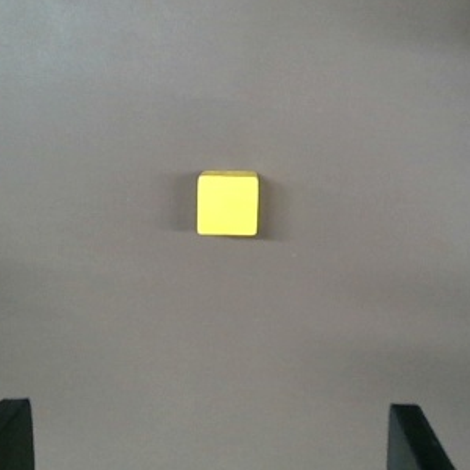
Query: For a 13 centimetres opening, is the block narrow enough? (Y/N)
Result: Y
